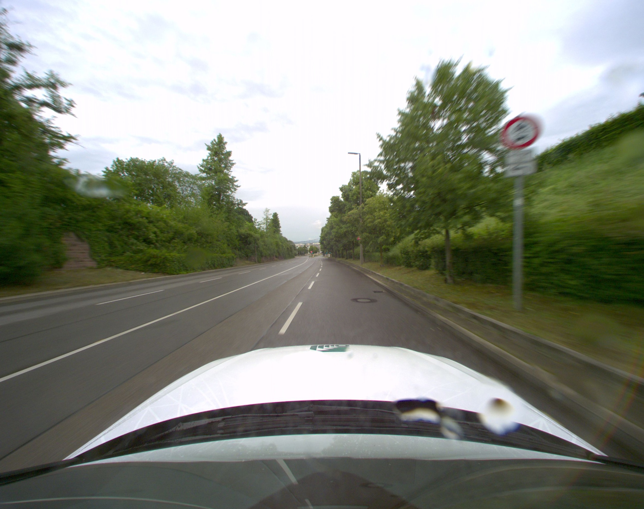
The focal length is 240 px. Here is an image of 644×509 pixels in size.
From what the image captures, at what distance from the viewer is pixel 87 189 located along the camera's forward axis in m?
15.3

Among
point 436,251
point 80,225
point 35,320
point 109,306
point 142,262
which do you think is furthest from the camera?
point 142,262

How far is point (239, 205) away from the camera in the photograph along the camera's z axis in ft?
109

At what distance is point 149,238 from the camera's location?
1702 centimetres

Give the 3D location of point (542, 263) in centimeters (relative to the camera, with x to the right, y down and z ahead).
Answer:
(456, 22, 509)

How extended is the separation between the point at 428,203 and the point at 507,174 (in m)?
1.86

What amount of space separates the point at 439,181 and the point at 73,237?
1807cm

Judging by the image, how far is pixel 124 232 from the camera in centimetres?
1651

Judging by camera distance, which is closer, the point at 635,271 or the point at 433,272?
the point at 635,271

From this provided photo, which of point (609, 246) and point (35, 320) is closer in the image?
point (609, 246)

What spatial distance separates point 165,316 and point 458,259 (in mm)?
8979

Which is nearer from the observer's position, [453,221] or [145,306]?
[453,221]

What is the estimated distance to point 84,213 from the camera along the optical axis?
13627 millimetres

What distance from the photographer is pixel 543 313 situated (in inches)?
165

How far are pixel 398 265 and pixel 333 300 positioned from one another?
995 cm

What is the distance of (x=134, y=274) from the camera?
14995 mm

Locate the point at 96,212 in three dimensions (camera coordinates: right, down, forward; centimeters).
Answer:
(-1480, -259, 1546)

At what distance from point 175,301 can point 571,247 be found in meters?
10.3

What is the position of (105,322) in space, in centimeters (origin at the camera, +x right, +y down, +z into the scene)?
(-507, 158, 553)

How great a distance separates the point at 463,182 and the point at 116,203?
2028cm

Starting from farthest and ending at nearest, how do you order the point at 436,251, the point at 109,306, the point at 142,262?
the point at 142,262 > the point at 436,251 > the point at 109,306

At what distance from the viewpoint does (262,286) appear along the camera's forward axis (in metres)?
11.6

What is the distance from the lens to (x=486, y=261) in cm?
687
